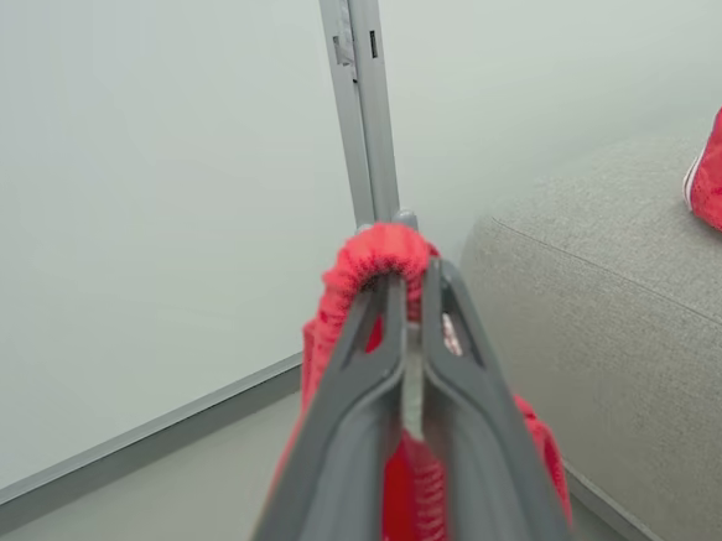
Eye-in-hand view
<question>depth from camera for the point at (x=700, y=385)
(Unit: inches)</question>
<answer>17.0 in</answer>
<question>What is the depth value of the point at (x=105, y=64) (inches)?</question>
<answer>25.0 in</answer>
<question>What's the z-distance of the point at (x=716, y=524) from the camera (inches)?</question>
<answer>17.5 in</answer>
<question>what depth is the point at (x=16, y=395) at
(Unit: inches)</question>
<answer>27.9 in</answer>
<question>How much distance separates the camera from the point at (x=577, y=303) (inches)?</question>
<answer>20.7 in</answer>
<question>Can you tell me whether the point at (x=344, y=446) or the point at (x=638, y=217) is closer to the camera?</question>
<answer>the point at (x=344, y=446)</answer>
